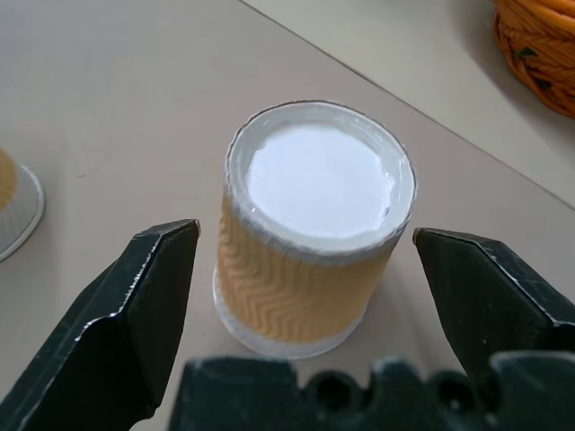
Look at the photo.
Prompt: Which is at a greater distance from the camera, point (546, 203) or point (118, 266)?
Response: point (546, 203)

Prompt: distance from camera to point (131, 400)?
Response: 6.3 cm

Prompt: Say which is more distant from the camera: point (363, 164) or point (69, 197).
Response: point (69, 197)

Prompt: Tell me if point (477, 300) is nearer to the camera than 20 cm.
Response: yes

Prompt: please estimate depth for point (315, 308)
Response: 11.1 cm

